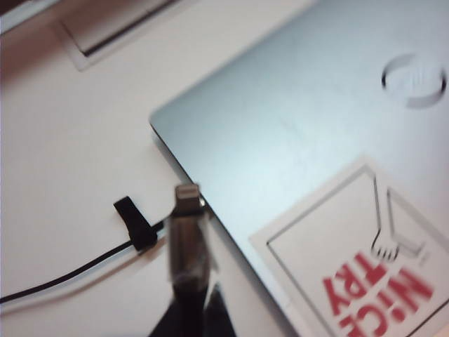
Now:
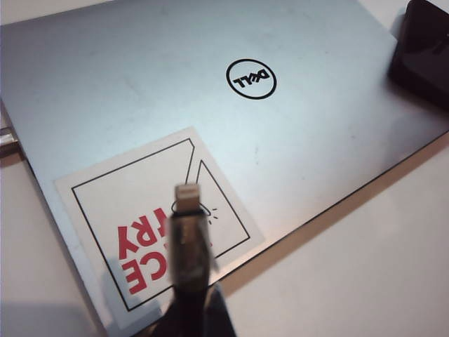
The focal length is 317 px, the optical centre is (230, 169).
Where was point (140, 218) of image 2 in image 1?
[343, 266]
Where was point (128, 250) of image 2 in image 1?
[339, 304]
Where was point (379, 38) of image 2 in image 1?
out of view
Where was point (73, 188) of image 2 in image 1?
[268, 243]
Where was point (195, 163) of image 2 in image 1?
[382, 192]
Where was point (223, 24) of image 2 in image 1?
[361, 34]
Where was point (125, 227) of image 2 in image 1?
[329, 279]
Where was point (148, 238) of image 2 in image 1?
[357, 289]
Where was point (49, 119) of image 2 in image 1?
[226, 178]
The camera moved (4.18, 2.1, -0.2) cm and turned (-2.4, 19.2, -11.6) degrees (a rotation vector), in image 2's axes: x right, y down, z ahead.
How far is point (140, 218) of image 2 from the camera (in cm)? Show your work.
Same point in image 1: (343, 266)
Lens distortion: small
With the camera's turn undone = (343, 266) rotated by (2.4, -19.2, 11.6) degrees = (214, 256)
Parallax in x = 214 - 140 = 74 px
Pixels from centre = 214 - 230 = -16 px
Depth = (focal length * move right - pixels from centre * move ahead) / parallax = (317 * 4.18 - (-16) * (-0.2)) / 74 = (1325.06 - 3.2) / 74 = 1321.86 / 74 = 17.9 cm
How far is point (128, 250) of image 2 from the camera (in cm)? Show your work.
Same point in image 1: (339, 304)
Lens distortion: small
With the camera's turn undone = (339, 304) rotated by (2.4, -19.2, 11.6) degrees = (203, 291)
Parallax in x = 203 - 128 = 75 px
Pixels from centre = 203 - 230 = -27 px
Depth = (focal length * move right - pixels from centre * move ahead) / parallax = (317 * 4.18 - (-27) * (-0.2)) / 75 = (1325.06 - 5.4) / 75 = 1319.66 / 75 = 17.6 cm
